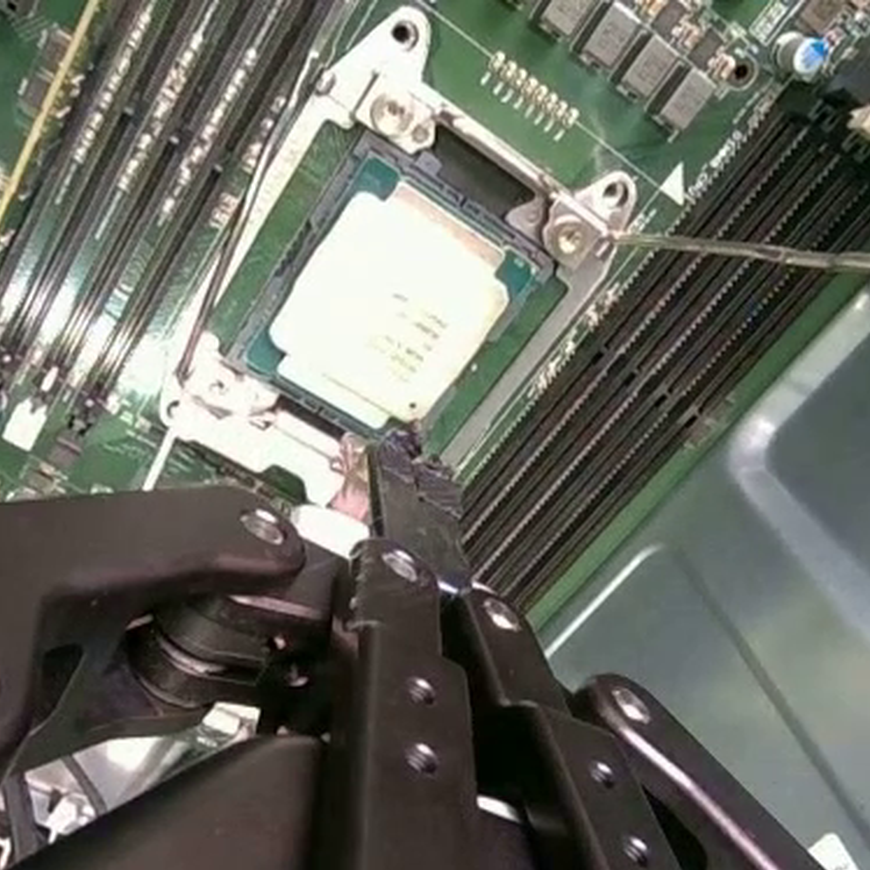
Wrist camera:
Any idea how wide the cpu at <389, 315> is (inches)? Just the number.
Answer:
1.7
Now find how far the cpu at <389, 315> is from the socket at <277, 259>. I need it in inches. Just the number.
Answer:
1.1
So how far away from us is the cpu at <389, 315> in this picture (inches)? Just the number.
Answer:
8.0
